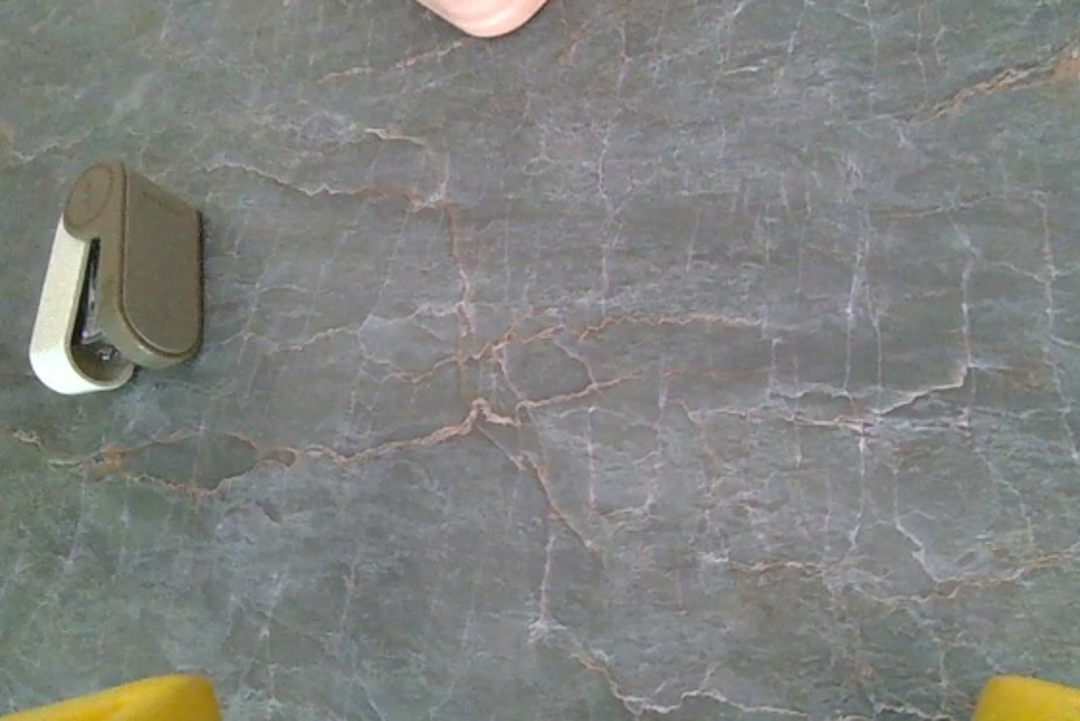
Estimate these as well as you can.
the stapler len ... 6.4 cm.
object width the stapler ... 4.5 cm.
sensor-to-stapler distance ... 20.3 cm.
